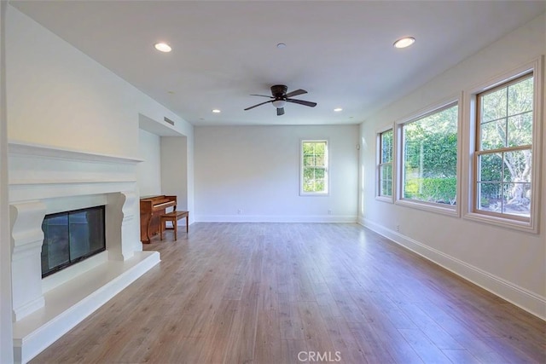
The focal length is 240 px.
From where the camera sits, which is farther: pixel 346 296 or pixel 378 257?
pixel 378 257

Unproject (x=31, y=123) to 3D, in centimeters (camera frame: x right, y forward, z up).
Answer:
(-215, 218, 52)

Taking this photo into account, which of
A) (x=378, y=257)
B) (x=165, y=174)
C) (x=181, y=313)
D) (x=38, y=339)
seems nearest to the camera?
(x=38, y=339)

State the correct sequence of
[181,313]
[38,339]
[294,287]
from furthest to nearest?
[294,287] > [181,313] > [38,339]

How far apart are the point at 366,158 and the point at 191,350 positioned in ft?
18.4

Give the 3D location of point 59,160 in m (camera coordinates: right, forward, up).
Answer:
(-2.00, 2.29, 0.20)

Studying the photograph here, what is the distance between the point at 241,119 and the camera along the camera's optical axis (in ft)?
19.6

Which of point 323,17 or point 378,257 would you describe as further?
point 378,257

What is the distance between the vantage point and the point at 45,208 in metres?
2.07

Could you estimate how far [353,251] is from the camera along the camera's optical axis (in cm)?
414

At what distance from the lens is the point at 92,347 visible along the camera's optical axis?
5.91 ft

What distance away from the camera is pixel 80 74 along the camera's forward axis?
2.75 metres

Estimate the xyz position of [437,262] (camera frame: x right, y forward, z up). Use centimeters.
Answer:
(233, 347, -115)

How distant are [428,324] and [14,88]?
3988 mm

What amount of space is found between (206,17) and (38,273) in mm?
2608

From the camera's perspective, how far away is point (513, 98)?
2533 millimetres

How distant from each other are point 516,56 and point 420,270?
2.58 meters

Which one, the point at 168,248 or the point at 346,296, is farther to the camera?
the point at 168,248

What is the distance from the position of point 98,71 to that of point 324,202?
5559 millimetres

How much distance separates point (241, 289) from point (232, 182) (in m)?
4.33

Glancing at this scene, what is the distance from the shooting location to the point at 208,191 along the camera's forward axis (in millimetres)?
6855

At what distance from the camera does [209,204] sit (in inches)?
271

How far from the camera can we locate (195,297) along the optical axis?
2.54 meters
